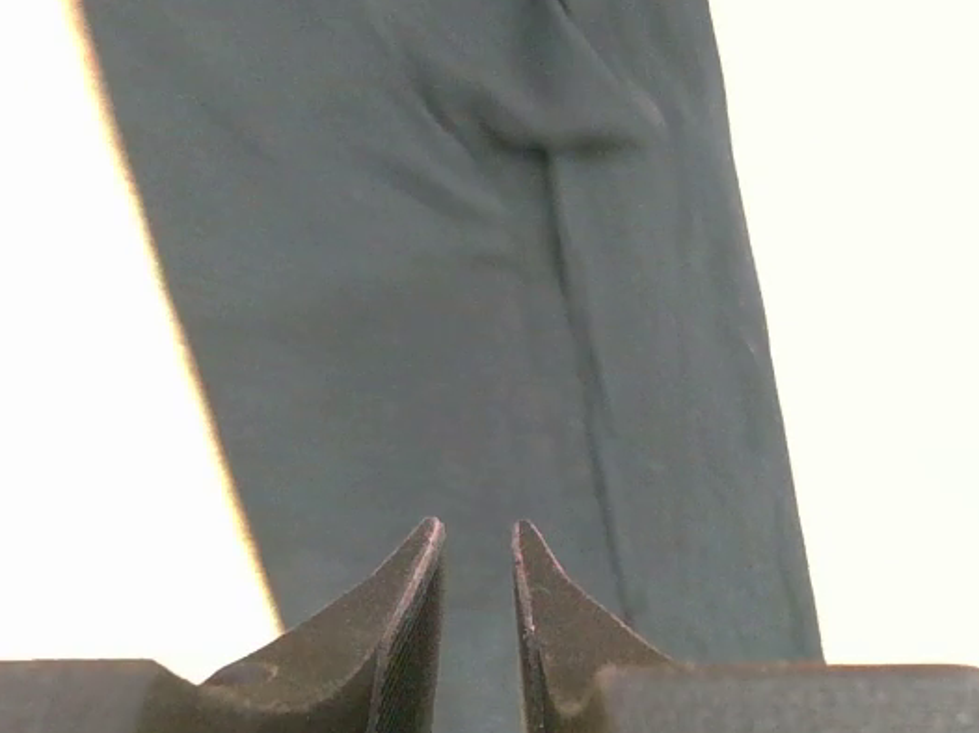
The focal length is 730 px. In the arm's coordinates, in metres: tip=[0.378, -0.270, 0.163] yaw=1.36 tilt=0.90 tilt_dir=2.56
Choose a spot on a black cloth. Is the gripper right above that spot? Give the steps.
Black cloth: pixel (445, 214)
Spot straight below the gripper: (335, 472)
Error right in the image ~ 0.044 m
Error up in the image ~ 0.100 m
Image right, in the arm's axes = (cos(yaw), sin(yaw)) = (cos(1.36), sin(1.36)) = (0.209, 0.978)
Image up, in the arm's axes = (-sin(yaw), cos(yaw)) = (-0.978, 0.209)
Move = error right * image right + error up * image up = 0.044 * (0.209, 0.978) + 0.100 * (-0.978, 0.209) = (-0.089, 0.064) m
New position = tip + move = (0.378, -0.270) + (-0.089, 0.064) = (0.289, -0.206) m
Length of the move = sqrt((-0.089)**2 + 0.064**2) = 0.110 m
Lined up (within 0.02 m)? 0.110 >= 0.02, so no
